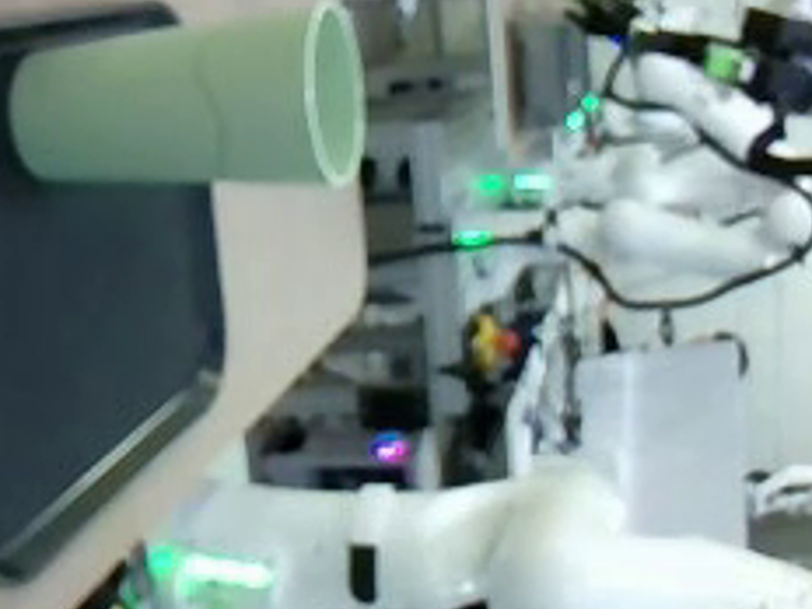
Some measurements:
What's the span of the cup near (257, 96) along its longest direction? 17.5 centimeters
